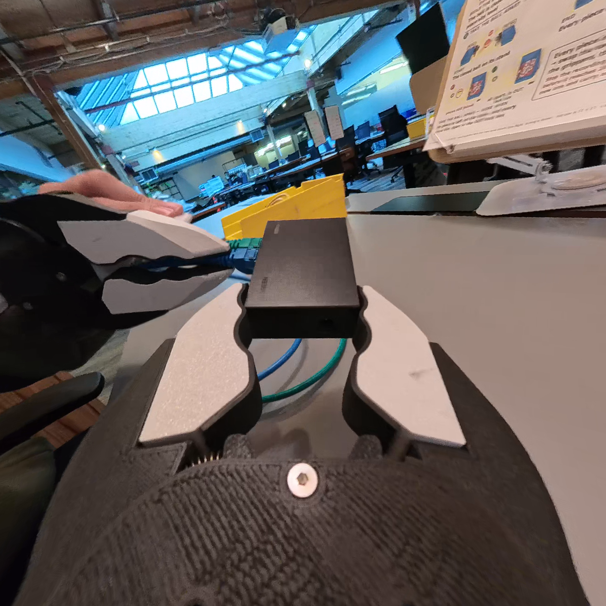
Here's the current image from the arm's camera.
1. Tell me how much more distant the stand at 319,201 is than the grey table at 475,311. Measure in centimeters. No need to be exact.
37 centimetres
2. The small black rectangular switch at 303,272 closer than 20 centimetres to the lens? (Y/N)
Y
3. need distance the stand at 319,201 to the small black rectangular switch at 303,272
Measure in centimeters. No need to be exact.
53 centimetres
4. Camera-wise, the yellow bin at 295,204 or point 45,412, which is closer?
point 45,412
